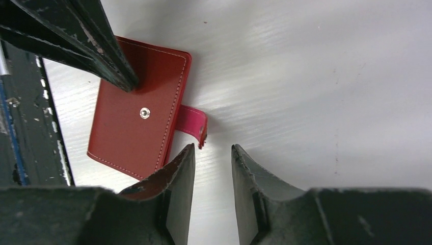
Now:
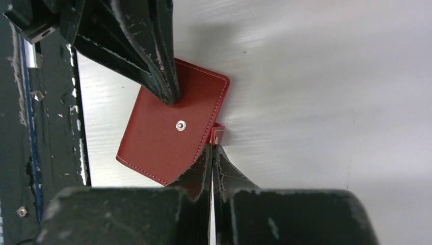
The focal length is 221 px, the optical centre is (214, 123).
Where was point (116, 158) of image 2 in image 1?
[87, 154]
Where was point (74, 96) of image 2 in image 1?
[46, 98]
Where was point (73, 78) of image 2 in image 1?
[42, 80]
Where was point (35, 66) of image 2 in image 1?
[6, 72]
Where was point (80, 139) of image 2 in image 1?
[58, 141]
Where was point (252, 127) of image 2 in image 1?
[224, 106]
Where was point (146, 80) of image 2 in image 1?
[97, 68]
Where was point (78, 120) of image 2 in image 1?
[53, 122]
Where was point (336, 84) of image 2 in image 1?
[312, 43]
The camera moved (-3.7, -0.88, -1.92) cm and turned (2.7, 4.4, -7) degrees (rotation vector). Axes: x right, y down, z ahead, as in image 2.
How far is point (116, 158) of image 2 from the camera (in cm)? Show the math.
In image 1: (87, 154)
Lens distortion: small
Without the rotation = (87, 154) rotated by (-2.7, -4.4, 7) degrees = (59, 149)
Disparity in x = 59 - 116 = -57 px
Pixels from centre = 59 - 214 = -155 px
Depth = (focal length × move right - pixels from centre × move ahead) / disparity = (221 × (-3.7) - (-155) × (-1.92)) / (-57) = (-817.7 - 297.6) / (-57) = -1115.3 / (-57) = 19.6 cm
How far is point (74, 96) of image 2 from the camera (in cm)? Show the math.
In image 1: (46, 98)
Lens distortion: small
Without the rotation = (46, 98) rotated by (-2.7, -4.4, 7) degrees = (23, 85)
Disparity in x = 23 - 74 = -51 px
Pixels from centre = 23 - 214 = -191 px
Depth = (focal length × move right - pixels from centre × move ahead) / disparity = (221 × (-3.7) - (-191) × (-1.92)) / (-51) = (-817.7 - 366.72) / (-51) = -1184.42 / (-51) = 23.2 cm
